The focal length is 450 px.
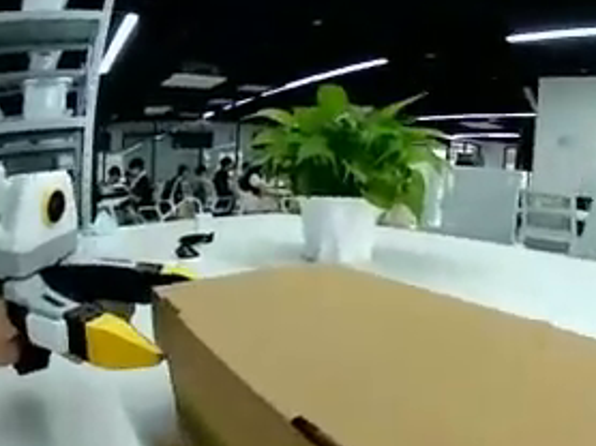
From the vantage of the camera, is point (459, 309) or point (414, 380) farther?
point (459, 309)

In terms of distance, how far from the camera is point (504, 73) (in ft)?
16.57

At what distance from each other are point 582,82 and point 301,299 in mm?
6241

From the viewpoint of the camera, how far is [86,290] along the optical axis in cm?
31.5

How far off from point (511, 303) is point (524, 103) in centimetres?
536.6

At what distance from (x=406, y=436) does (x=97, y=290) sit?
27.6 cm

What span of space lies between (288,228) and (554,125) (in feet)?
17.03

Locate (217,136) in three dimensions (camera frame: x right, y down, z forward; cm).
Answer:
(-115.1, -119.1, 611.7)

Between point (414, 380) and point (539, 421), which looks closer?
point (539, 421)

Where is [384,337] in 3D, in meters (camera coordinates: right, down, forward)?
(0.036, 0.048, 0.183)

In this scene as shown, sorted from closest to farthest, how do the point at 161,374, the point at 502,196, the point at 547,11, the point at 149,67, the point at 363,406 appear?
the point at 363,406
the point at 161,374
the point at 502,196
the point at 547,11
the point at 149,67

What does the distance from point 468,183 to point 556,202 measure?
1782mm

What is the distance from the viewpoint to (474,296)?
2.003 ft

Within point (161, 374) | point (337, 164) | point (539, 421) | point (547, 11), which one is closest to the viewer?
point (539, 421)

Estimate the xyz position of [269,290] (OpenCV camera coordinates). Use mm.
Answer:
(-18, 39, 267)

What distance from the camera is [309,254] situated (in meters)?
0.91

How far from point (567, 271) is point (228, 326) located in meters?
0.83

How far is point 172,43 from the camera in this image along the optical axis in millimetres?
4846

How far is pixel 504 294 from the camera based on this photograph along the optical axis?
2.026 ft

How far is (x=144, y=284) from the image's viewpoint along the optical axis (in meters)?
0.32

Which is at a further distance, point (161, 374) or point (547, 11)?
point (547, 11)

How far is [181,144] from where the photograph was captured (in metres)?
6.08

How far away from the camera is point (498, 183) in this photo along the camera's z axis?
6.174 ft
